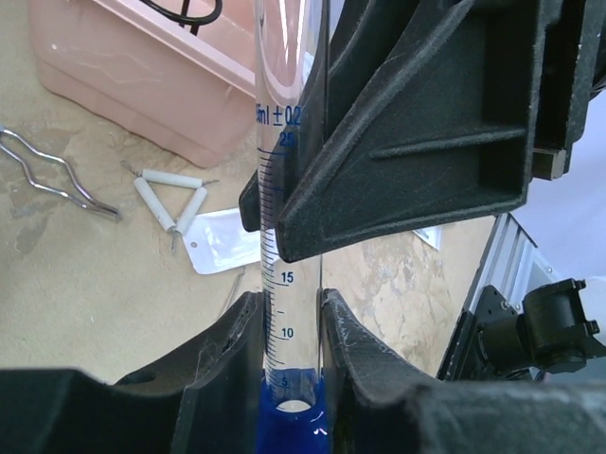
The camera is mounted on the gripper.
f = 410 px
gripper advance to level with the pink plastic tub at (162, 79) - 0.213 m
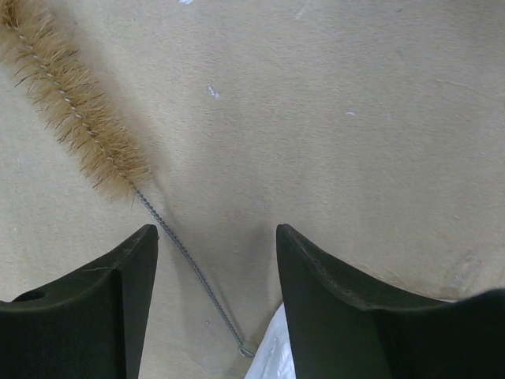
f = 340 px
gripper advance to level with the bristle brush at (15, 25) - 0.053 m
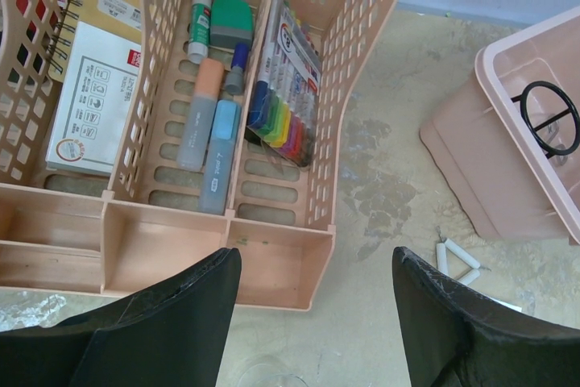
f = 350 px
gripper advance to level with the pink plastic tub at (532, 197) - 0.142 m
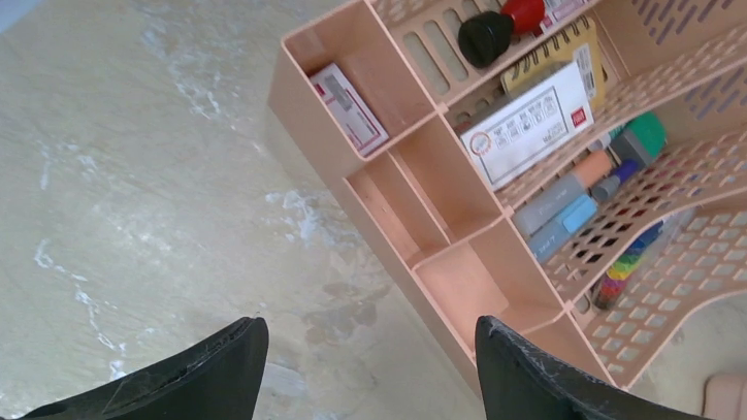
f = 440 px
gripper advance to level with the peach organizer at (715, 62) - 0.210 m
